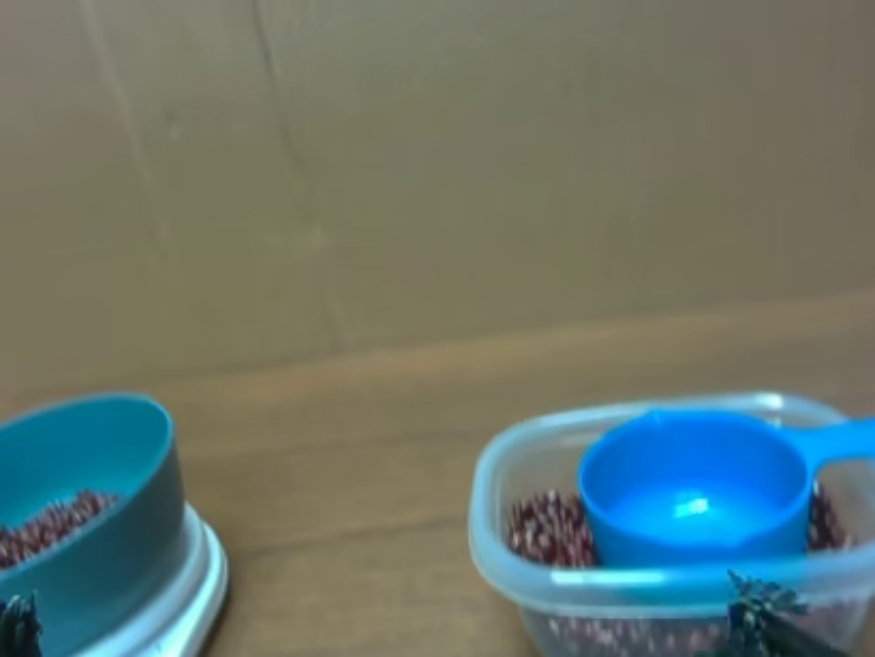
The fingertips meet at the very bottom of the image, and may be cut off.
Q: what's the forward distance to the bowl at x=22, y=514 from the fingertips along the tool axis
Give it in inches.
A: 10.5
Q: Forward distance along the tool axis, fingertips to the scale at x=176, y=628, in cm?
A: 18.7
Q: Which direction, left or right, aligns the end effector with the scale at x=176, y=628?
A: left
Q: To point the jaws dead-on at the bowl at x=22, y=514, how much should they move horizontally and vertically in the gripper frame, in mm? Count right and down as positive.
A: -214, 171
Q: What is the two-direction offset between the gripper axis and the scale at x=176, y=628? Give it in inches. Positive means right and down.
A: -4.0, 7.1
